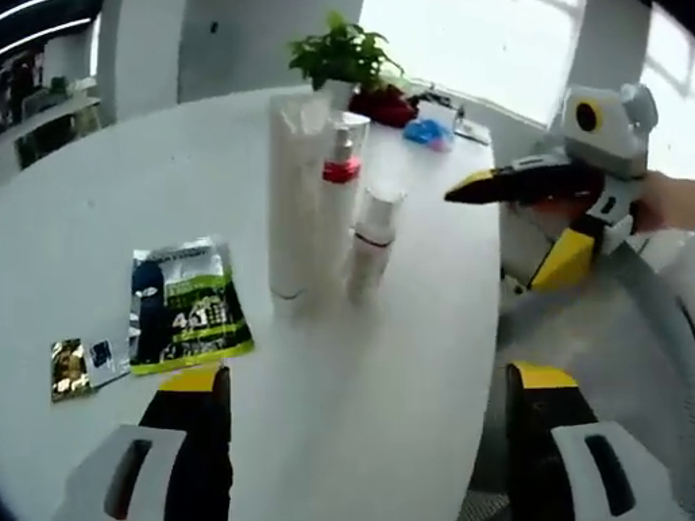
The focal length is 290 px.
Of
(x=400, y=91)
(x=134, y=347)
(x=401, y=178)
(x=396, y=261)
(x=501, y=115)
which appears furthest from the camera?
(x=501, y=115)

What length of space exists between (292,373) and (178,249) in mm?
199

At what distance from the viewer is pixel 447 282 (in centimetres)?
32.4

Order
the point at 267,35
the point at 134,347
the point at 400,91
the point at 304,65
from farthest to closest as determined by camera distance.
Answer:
the point at 267,35, the point at 400,91, the point at 304,65, the point at 134,347

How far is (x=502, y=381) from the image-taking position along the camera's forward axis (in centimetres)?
23.4

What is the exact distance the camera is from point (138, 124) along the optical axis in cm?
65.6

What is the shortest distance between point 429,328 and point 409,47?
91.01 inches

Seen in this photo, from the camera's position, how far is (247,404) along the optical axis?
0.185m

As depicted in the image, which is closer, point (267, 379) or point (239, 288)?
point (267, 379)

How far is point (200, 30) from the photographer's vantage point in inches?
78.33

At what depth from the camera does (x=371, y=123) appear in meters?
0.886

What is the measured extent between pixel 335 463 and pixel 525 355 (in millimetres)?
211

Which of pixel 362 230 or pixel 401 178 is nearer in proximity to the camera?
pixel 362 230

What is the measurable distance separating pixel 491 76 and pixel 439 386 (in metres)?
2.297

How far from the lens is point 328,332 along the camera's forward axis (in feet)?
0.817

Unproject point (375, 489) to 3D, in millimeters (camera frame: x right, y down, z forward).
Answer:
(17, 157, 149)

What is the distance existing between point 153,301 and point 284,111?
0.218 meters

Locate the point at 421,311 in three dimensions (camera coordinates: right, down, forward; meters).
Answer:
(0.076, 0.053, 0.284)

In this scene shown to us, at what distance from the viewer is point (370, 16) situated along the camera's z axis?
66.05 inches

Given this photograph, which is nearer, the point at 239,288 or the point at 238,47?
the point at 239,288

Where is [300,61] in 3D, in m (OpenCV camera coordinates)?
(-0.170, -0.677, 0.797)

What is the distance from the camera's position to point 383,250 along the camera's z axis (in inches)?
8.95

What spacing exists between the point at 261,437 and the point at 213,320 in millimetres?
112
